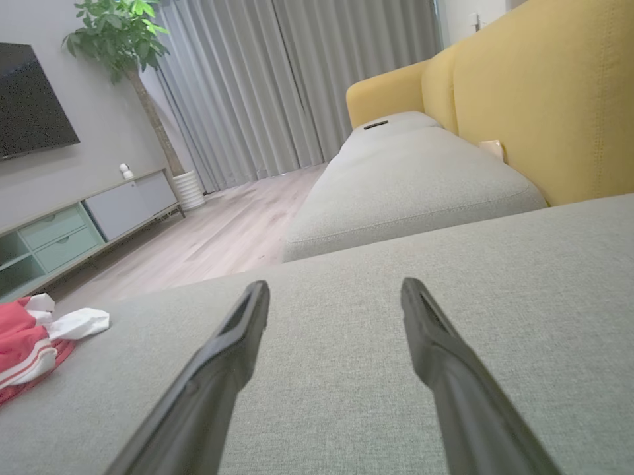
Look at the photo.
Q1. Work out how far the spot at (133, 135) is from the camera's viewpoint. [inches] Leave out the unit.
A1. 132.5

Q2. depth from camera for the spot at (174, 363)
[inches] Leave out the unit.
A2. 12.9

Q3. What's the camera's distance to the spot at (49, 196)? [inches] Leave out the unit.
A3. 96.2

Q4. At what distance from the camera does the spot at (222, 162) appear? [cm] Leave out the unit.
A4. 419.8

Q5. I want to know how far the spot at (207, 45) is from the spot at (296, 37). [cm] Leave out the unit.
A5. 98.5

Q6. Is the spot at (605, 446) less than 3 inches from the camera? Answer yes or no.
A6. no

